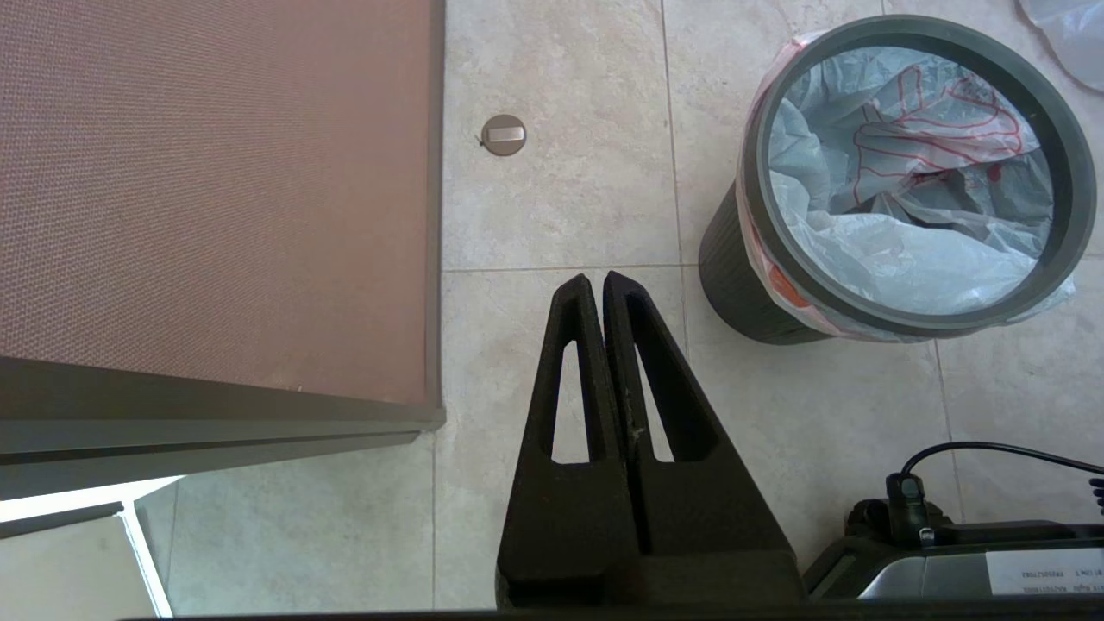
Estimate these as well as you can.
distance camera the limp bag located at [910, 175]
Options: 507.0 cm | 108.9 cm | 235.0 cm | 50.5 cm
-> 50.5 cm
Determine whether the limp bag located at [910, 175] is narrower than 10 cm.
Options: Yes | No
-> No
